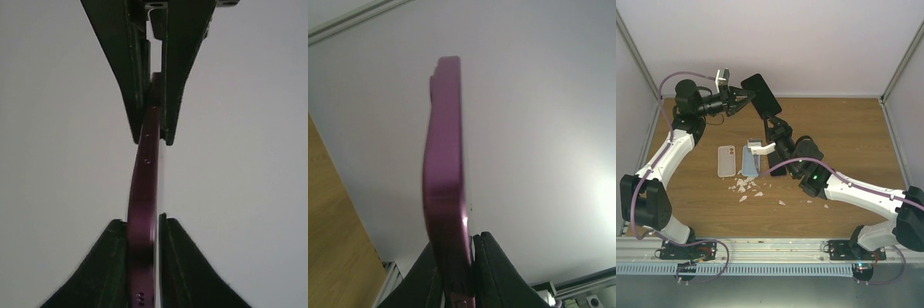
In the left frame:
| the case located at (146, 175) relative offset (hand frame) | 0.0 in to the right, 0.6 in up, 0.4 in forward |
